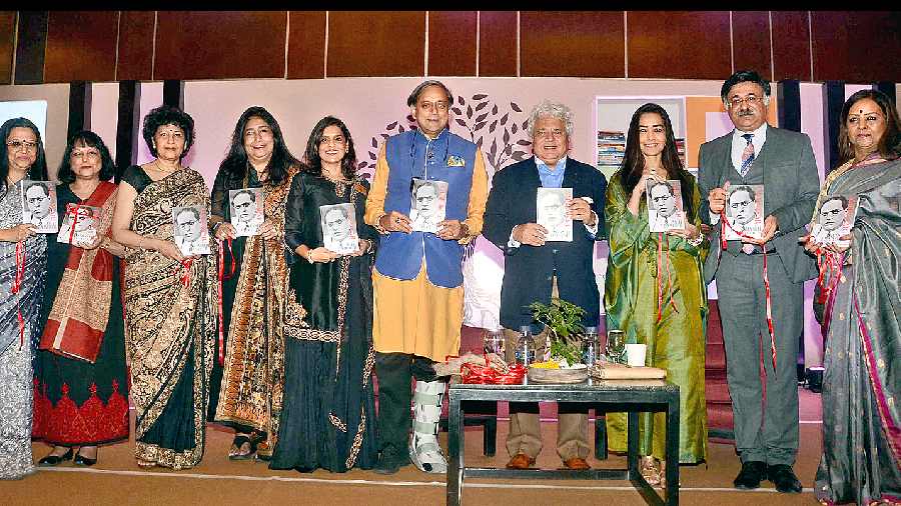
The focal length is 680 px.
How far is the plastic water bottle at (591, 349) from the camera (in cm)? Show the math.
Edges: (591, 326), (591, 366)
Real span: about 17.1 cm
Span in the image = 366 - 326 = 40 px
Depth = focal length * real span / span in the image = 680 * 17.1 / 40 = 290.7 cm
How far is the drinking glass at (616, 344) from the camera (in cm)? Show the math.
Edges: (616, 329), (616, 363)
Real span: about 14.8 cm
Span in the image = 363 - 329 = 34 px
Depth = focal length * real span / span in the image = 680 * 14.8 / 34 = 296.0 cm
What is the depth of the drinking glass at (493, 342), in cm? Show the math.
Edges: (501, 330), (501, 357)
Real span: about 11.8 cm
Span in the image = 357 - 330 = 27 px
Depth = focal length * real span / span in the image = 680 * 11.8 / 27 = 297.2 cm
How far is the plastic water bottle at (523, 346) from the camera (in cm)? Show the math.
Edges: (524, 325), (526, 366)
Real span: about 18.0 cm
Span in the image = sqrt((526 - 524)^2 + (366 - 325)^2) = 41 px
Depth = focal length * real span / span in the image = 680 * 18.0 / 41 = 298.5 cm
